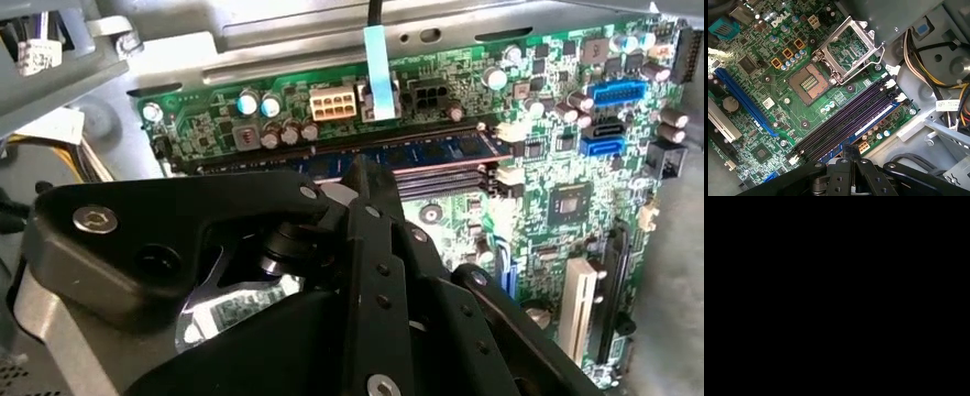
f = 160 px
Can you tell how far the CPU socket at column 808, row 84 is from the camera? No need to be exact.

about 206 millimetres

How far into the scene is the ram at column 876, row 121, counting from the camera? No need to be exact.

about 181 millimetres

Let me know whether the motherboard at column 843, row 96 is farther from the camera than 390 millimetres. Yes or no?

no

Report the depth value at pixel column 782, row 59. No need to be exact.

about 204 millimetres

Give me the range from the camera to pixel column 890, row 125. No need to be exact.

about 209 millimetres

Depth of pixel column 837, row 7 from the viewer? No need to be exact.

about 203 millimetres

